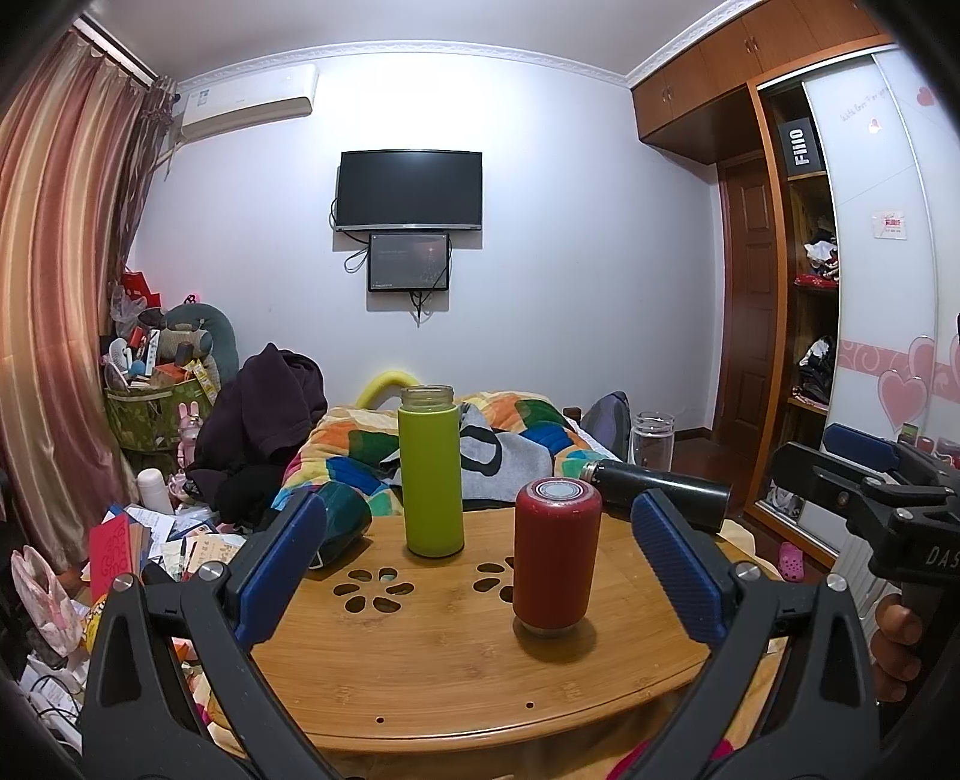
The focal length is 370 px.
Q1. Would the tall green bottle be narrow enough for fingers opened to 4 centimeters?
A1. Nope

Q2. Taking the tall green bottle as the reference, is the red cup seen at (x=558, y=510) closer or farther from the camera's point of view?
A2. closer

